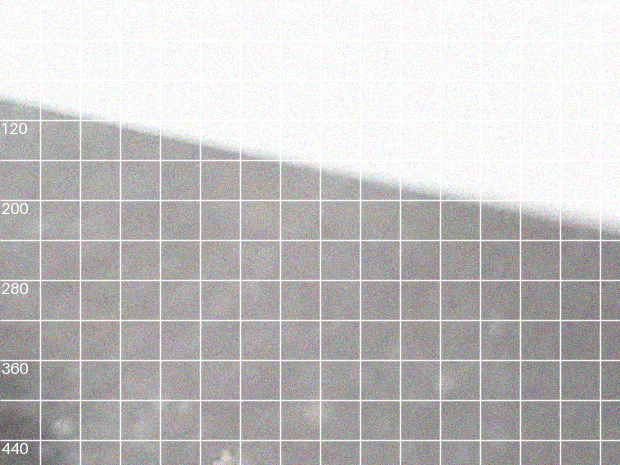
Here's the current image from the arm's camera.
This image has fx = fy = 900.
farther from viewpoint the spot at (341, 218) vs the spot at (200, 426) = the spot at (341, 218)
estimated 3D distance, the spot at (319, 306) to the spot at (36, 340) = 7.7 inches
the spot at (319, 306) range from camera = 24.6 inches
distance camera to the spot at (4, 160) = 31.2 inches
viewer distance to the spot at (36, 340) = 21.8 inches
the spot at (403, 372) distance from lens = 22.2 inches
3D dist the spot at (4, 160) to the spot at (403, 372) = 16.9 inches
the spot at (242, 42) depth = 32.5 inches
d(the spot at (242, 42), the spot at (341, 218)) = 7.8 inches
